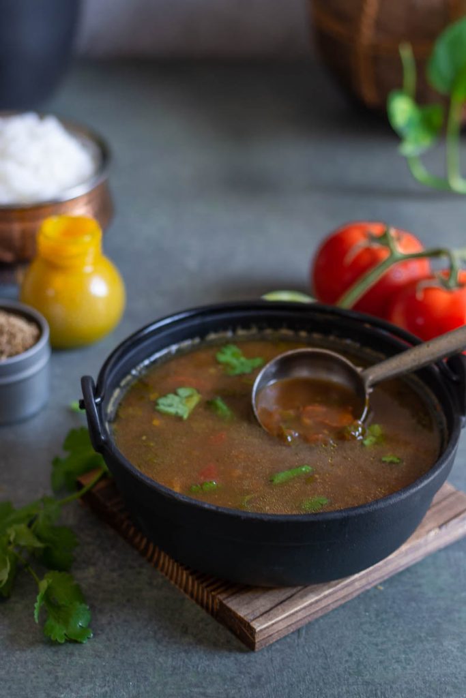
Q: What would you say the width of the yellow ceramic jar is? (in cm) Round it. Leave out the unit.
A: 6
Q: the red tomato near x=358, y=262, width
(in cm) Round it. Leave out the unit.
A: 7
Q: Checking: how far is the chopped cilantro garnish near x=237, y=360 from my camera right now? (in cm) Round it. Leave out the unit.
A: 73
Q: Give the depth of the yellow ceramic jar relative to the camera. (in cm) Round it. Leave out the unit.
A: 82
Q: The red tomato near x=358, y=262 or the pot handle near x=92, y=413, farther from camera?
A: red tomato
